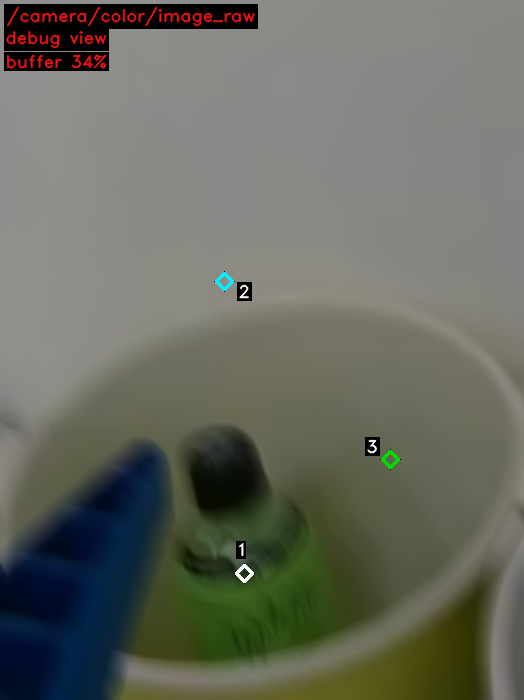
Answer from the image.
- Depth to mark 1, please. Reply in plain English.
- From the look of it, mark 1 is 36.7 cm from the camera.
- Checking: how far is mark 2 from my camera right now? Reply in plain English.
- Mark 2 lies at roughly 49.7 cm from the camera.
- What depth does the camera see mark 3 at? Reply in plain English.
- Mark 3 sits 44.2 cm from the camera.
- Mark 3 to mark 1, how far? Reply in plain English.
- The estimated distance from mark 1 to mark 3 is 10.6 cm.
